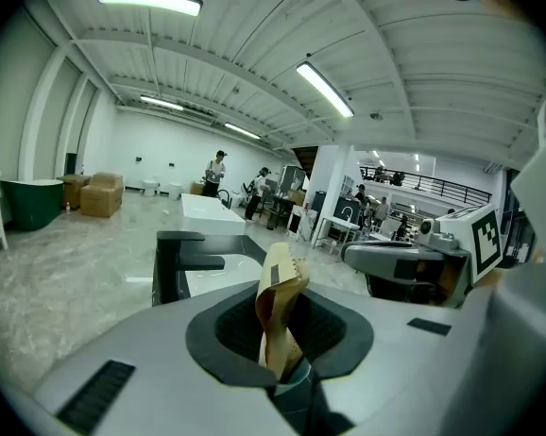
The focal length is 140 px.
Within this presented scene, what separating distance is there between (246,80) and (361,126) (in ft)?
9.181

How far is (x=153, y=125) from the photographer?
11.726ft

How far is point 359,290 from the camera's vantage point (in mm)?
2111

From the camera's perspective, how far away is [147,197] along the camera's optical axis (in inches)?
145.79

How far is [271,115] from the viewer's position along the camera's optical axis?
3573 millimetres

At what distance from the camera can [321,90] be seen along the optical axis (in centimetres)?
161.6

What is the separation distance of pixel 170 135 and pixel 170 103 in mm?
1486

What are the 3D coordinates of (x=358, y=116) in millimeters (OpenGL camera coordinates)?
(1870, 2217, -2418)

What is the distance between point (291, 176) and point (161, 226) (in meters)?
4.578

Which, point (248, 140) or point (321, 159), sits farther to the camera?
point (248, 140)

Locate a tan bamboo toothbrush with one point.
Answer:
(278, 296)

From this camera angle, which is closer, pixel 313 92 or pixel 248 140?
pixel 313 92

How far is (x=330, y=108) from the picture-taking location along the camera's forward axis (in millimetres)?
2510

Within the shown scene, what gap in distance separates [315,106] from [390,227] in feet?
12.057

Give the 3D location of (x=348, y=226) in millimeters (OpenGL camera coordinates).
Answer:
(1671, -210, -2959)

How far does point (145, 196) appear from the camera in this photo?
148.24 inches

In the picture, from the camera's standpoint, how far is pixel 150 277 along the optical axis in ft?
4.039

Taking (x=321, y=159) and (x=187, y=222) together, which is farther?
(x=321, y=159)
